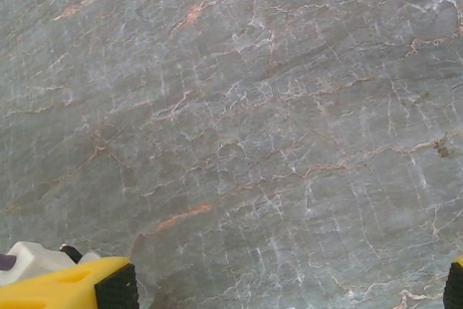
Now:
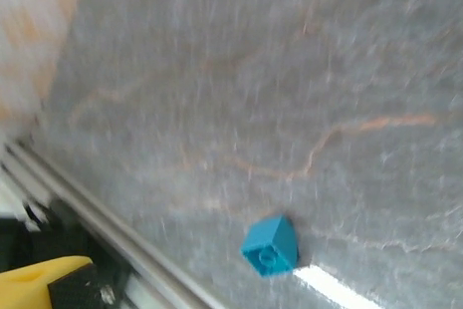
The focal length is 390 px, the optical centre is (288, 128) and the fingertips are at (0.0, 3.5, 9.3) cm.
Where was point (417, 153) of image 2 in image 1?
[204, 238]
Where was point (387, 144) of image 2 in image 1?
[181, 236]
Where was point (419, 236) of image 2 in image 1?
out of view
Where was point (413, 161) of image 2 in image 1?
[203, 246]
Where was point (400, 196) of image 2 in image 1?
[200, 281]
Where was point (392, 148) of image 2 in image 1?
[185, 239]
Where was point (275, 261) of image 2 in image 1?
out of view
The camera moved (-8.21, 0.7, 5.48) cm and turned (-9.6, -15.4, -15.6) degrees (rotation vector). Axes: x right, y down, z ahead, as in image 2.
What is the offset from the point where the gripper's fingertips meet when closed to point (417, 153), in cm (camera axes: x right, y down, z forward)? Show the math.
Same point in image 1: (204, 238)
Lens distortion: small
Without the rotation = (204, 238) rotated by (9.6, 15.4, 15.6) degrees = (294, 157)
Shift in x = 294 - 417 = -123 px
Pixels from centre = 294 - 288 = 6 px
Depth = (focal length * move right - pixels from centre * move ahead) / shift = (390 * (-8.21) - 6 * 5.48) / (-123) = (-3201.9 - 32.88) / (-123) = -3234.78 / (-123) = 26.3 cm
Right of the camera = (x - centre x) * depth / focal length = (417 - 288) * 26.3 / 390 = 8.7 cm
Down from the camera = (y - centre y) * depth / focal length = (153 - 128) * 26.3 / 390 = 1.7 cm
Offset = (right, down, depth) - fingertips = (8.7, 1.7, 26.3) - (0.0, 3.5, 9.3) = (8.7, -1.8, 17.0) cm
Between the fingers? no
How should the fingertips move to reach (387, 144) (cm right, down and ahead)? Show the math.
Same point in image 1: (181, 236)
Lens distortion: small
Without the rotation = (181, 236) rotated by (9.6, 15.4, 15.6) degrees = (274, 149)
Shift in x = 274 - 387 = -113 px
Pixels from centre = 274 - 288 = -14 px
Depth = (focal length * move right - pixels from centre * move ahead) / shift = (390 * (-8.21) - (-14) * 5.48) / (-113) = (-3201.9 - (-76.72)) / (-113) = -3125.18 / (-113) = 27.7 cm
Right of the camera = (x - centre x) * depth / focal length = (387 - 288) * 27.7 / 390 = 7.0 cm
Down from the camera = (y - centre y) * depth / focal length = (144 - 128) * 27.7 / 390 = 1.1 cm
Offset = (right, down, depth) - fingertips = (7.0, 1.1, 27.7) - (0.0, 3.5, 9.3) = (7.0, -2.4, 18.4) cm
Between the fingers? no
